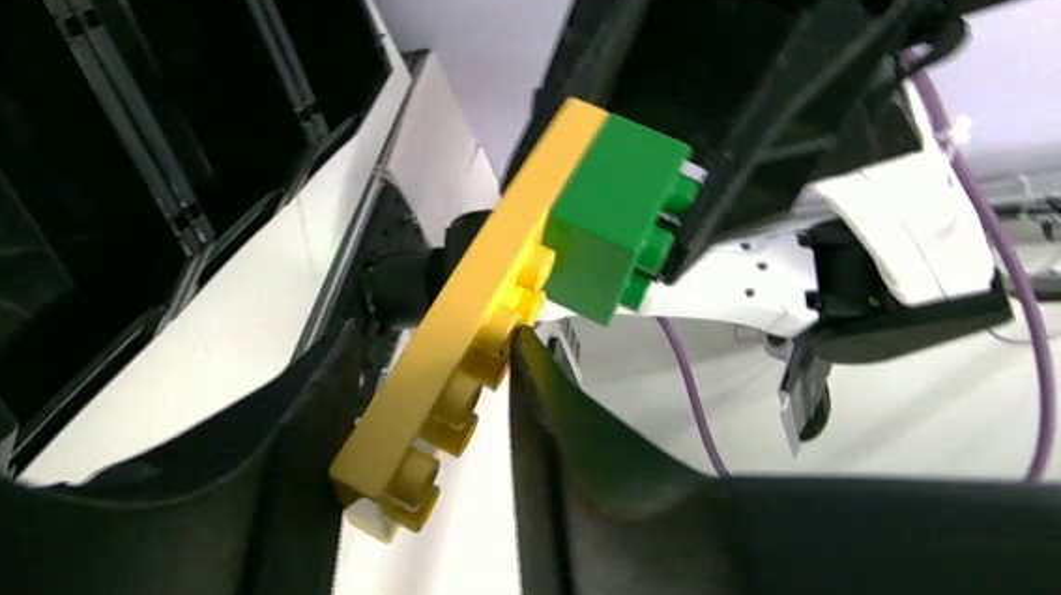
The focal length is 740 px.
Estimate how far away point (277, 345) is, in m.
0.496
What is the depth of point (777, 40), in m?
0.195
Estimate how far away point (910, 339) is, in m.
0.473
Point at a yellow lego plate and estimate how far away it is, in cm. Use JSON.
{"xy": [418, 416], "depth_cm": 11.7}
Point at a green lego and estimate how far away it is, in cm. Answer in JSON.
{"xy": [605, 234], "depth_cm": 14.0}
